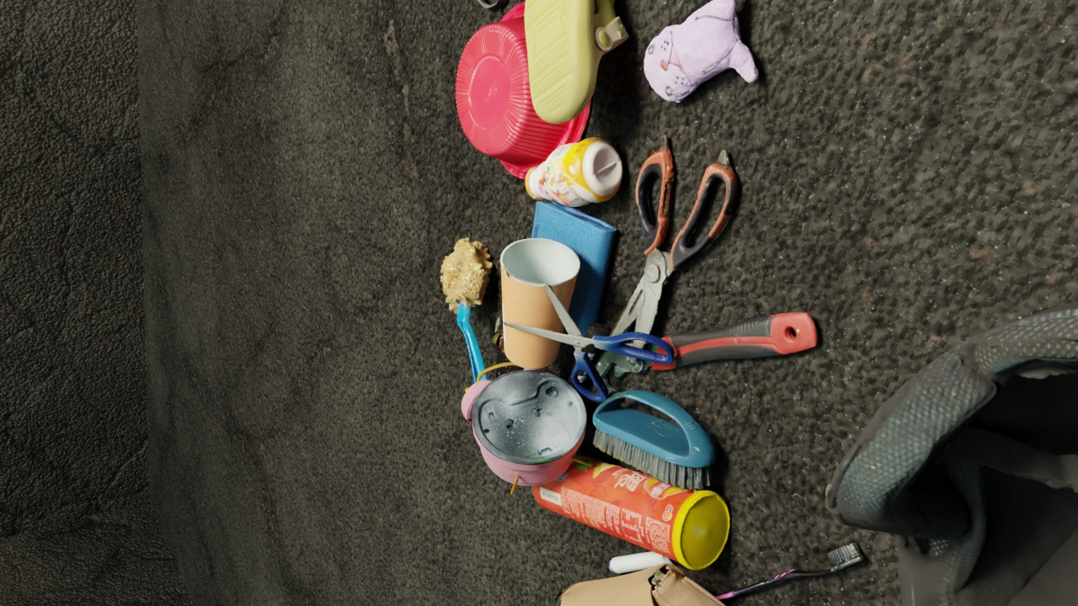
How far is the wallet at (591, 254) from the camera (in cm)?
82.5
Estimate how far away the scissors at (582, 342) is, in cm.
74.5
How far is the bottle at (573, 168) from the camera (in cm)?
77.7
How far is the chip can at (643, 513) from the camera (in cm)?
77.7
